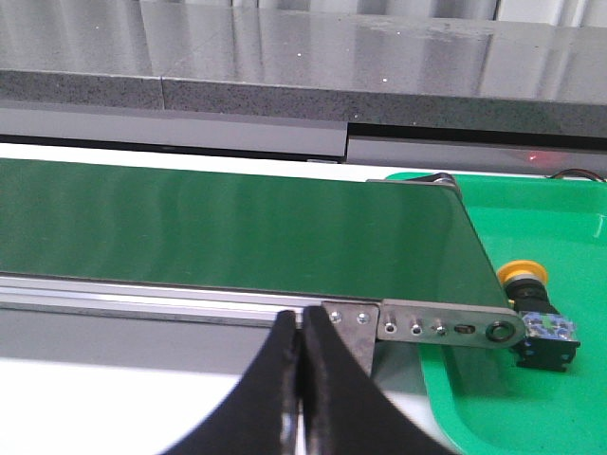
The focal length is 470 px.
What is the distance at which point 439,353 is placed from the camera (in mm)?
282

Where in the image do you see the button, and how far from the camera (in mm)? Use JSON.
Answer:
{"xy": [537, 309], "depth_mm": 319}

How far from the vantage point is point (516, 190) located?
48.8 centimetres

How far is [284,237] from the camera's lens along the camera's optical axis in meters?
0.318

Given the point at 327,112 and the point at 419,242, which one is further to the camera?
the point at 327,112

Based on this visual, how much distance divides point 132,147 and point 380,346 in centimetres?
42.3

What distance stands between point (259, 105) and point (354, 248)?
29.4cm

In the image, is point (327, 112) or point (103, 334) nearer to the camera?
point (103, 334)

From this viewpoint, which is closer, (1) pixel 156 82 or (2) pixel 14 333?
(2) pixel 14 333

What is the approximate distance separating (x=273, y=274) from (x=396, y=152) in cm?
34.7

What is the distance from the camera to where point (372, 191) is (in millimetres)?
380

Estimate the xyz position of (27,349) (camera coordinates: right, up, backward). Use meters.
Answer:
(-0.180, -0.088, -0.312)

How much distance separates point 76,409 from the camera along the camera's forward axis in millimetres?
276

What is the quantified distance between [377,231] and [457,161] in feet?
0.989

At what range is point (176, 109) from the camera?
0.556m

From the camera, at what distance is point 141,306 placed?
0.906 ft

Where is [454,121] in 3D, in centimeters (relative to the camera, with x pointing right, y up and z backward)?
(17.8, 10.9, -54.0)

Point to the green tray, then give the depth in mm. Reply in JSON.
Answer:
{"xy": [551, 236], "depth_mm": 455}

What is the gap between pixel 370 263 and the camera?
29.6cm
